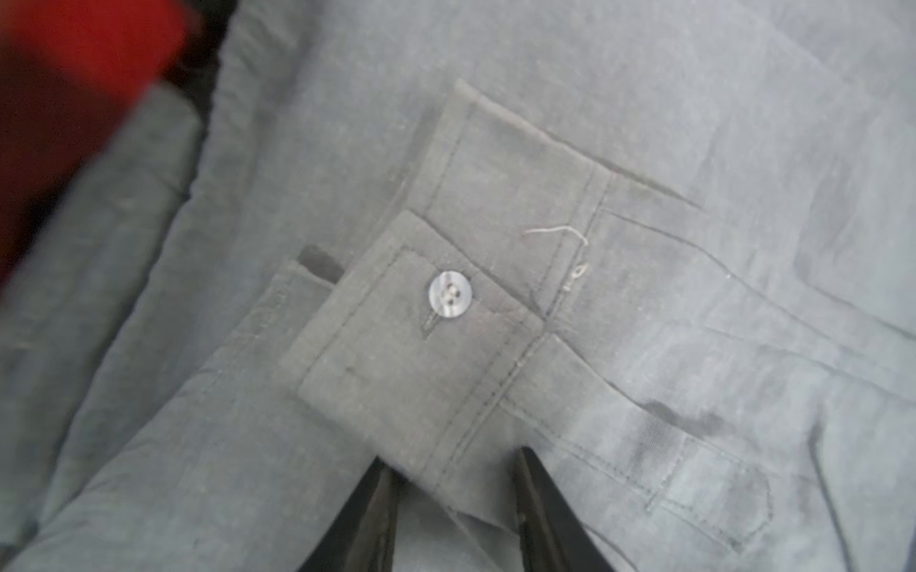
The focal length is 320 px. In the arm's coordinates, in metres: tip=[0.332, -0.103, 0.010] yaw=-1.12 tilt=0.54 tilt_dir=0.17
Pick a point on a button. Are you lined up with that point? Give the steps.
Button: at (450, 289)
Spot straight below the gripper: (453, 470)
Gap right in the picture ≈ -0.002 m
Gap up in the picture ≈ 0.050 m
Picture right, in the arm's axes = (cos(yaw), sin(yaw)) = (cos(-1.12), sin(-1.12)) = (0.436, -0.900)
Picture up, in the arm's axes = (-sin(yaw), cos(yaw)) = (0.900, 0.436)
Move = gap right × picture right + gap up × picture up = -0.002 × (0.436, -0.900) + 0.050 × (0.900, 0.436) = (0.044, 0.024) m
New position = tip + move = (0.332, -0.103) + (0.044, 0.024) = (0.376, -0.079) m
Distance to move = √(0.044² + 0.024²) = 0.050 m
Lined up (within 0.02 m)? 0.050 ≥ 0.02, so no
